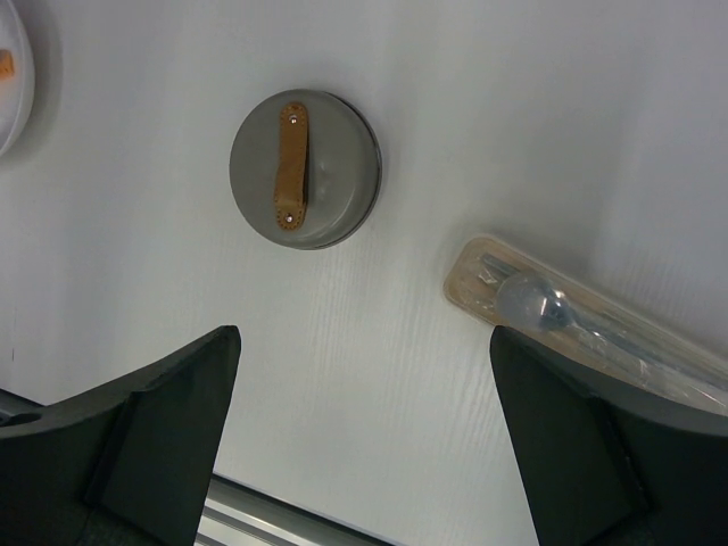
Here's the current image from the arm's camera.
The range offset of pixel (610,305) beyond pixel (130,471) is 17.8 centimeters.
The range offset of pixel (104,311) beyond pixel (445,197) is 10.3 centimeters.
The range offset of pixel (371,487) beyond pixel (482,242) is 6.4 centimeters.
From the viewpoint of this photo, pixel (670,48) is 24.3 centimeters away.
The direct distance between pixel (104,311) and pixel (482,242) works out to 33.3 centimeters.
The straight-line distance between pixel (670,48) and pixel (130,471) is 31.2 centimeters.
